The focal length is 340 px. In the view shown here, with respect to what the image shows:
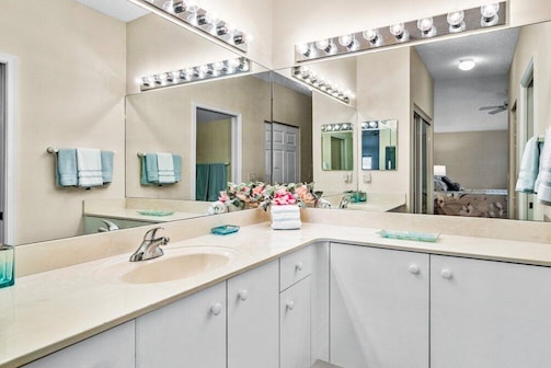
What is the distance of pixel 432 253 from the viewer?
156cm

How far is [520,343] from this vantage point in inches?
54.3

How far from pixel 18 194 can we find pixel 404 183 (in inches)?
72.3

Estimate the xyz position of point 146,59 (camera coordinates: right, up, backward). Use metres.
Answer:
(-0.61, 0.60, -1.68)

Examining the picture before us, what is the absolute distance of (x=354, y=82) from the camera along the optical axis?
2.19 m

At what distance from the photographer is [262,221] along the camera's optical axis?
2.49 meters

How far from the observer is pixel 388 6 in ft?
6.76

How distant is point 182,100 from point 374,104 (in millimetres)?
1155

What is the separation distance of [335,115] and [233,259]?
1271 millimetres

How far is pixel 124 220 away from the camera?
1583mm

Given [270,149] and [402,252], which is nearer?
[402,252]

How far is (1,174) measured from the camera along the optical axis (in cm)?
120

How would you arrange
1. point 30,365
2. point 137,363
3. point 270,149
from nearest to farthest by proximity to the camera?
point 30,365
point 137,363
point 270,149

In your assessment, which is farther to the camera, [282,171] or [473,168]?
[282,171]

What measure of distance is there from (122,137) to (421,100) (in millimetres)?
1633

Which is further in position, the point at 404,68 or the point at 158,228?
the point at 404,68

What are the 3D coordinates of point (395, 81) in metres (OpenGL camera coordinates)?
(0.74, 0.63, -2.05)

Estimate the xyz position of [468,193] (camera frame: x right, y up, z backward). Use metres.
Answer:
(1.09, -0.05, -1.87)

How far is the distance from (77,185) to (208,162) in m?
0.82

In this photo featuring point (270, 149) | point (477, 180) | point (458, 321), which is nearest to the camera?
point (458, 321)

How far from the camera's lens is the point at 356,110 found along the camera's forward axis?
7.21ft

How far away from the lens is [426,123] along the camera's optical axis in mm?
1975

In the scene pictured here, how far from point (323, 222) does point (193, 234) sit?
893 mm
